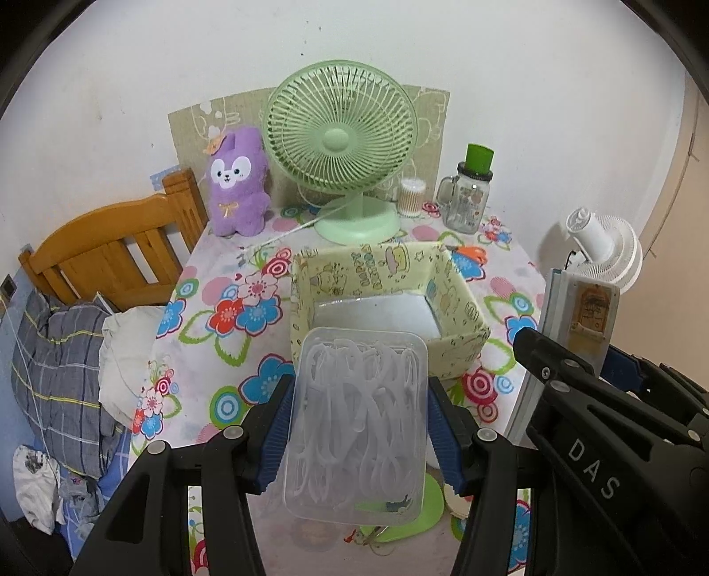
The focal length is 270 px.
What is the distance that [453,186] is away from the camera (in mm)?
480

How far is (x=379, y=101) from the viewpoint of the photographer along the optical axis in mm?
263

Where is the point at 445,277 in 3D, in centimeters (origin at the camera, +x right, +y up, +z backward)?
(11.0, 4.1, -33.1)

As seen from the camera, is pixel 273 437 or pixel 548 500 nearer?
pixel 548 500

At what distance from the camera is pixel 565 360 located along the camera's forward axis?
0.278ft

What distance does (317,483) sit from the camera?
0.102 meters

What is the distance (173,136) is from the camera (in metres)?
0.399

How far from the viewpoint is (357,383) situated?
118 mm

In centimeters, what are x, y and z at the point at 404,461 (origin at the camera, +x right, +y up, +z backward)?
(2.0, -6.6, -10.5)

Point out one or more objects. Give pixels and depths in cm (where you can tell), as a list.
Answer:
- clear box (359, 426)
- green fan (339, 138): 29.8 cm
- jar (465, 200): 47.2 cm
- yellow bin (457, 306): 30.7 cm
- tablecloth (231, 310): 39.1 cm

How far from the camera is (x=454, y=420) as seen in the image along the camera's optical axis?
0.273 feet

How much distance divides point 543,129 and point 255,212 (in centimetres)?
72.1

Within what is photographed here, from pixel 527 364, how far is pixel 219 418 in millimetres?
322

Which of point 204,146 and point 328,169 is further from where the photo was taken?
point 204,146

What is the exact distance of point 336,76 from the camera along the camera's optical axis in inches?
9.44

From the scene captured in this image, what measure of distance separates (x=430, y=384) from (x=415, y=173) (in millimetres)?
580

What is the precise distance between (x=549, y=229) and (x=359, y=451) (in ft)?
3.047

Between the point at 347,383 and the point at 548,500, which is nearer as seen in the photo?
the point at 548,500
